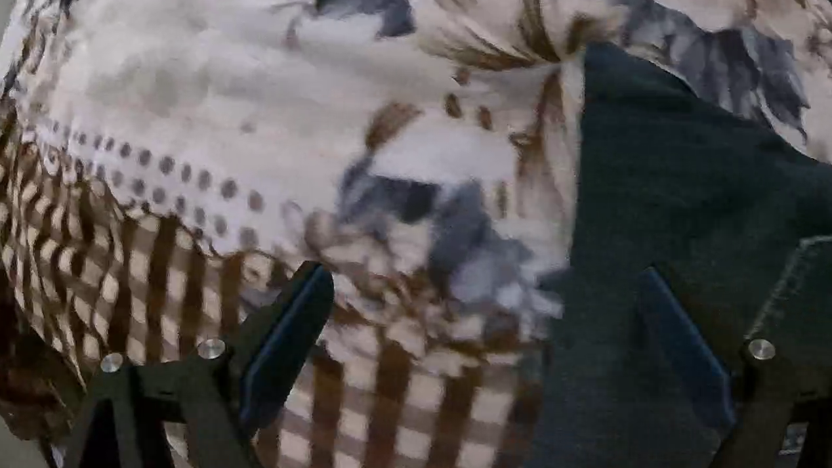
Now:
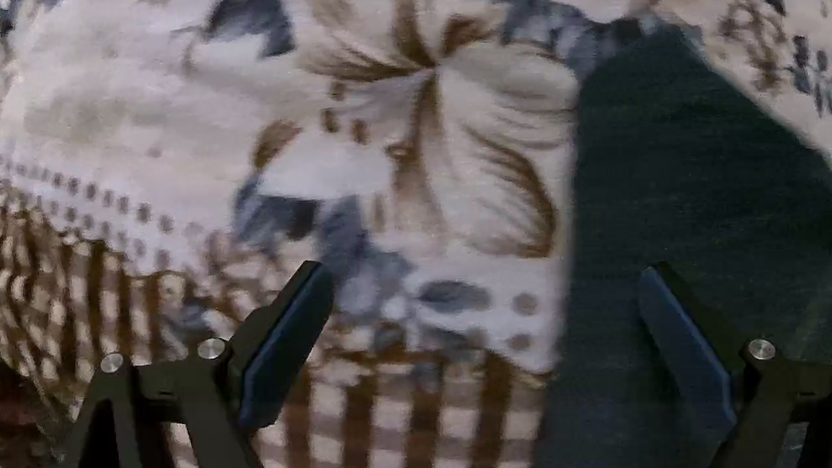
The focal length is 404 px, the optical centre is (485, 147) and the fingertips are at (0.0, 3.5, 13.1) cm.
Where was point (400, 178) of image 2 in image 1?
[523, 167]
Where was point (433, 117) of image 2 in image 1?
[557, 110]
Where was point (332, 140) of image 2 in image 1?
[456, 125]
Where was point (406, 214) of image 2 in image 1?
[529, 203]
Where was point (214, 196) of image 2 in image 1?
[317, 175]
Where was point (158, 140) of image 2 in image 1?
[252, 115]
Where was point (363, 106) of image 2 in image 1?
[487, 93]
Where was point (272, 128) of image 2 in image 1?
[388, 109]
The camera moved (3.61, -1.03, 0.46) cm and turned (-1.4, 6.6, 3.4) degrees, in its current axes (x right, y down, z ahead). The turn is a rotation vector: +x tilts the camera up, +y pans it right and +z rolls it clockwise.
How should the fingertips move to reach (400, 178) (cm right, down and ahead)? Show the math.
In image 1: (523, 167)
Lens distortion: small
With the camera's turn undone = (523, 167) rotated by (1.4, -6.6, -3.4) degrees = (477, 156)
Disparity in x = 477 - 400 = 77 px
Pixels from centre = 477 - 485 = -8 px
Depth = (focal length · move right - pixels from centre · move ahead) / disparity = (404 · 3.61 - (-8) · 0.46) / 77 = (1458.44 - (-3.68)) / 77 = 1462.12 / 77 = 19.0 cm
Right of the camera = (x - centre x) · depth / focal length = (400 - 485) · 19.0 / 404 = -4.0 cm
Down from the camera = (y - centre y) · depth / focal length = (178 - 147) · 19.0 / 404 = 1.5 cm
Offset = (right, down, depth) - fingertips = (-4.0, 1.5, 19.0) - (0.0, 3.5, 13.1) = (-4.0, -2.0, 5.9) cm
Is that point where the fingertips would close? no
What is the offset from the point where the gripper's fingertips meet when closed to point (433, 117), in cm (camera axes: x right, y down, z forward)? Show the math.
In image 1: (557, 110)
Lens distortion: small
With the camera's turn undone = (557, 110) rotated by (1.4, -6.6, -3.4) degrees = (507, 98)
Disparity in x = 507 - 433 = 74 px
Pixels from centre = 507 - 485 = 22 px
Depth = (focal length · move right - pixels from centre · move ahead) / disparity = (404 · 3.61 - 22 · 0.46) / 74 = (1458.44 - 10.12) / 74 = 1448.32 / 74 = 19.6 cm
Right of the camera = (x - centre x) · depth / focal length = (433 - 485) · 19.6 / 404 = -2.5 cm
Down from the camera = (y - centre y) · depth / focal length = (117 - 147) · 19.6 / 404 = -1.5 cm
Offset = (right, down, depth) - fingertips = (-2.5, -1.5, 19.6) - (0.0, 3.5, 13.1) = (-2.5, -5.0, 6.5) cm
Is that point where the fingertips would close? no
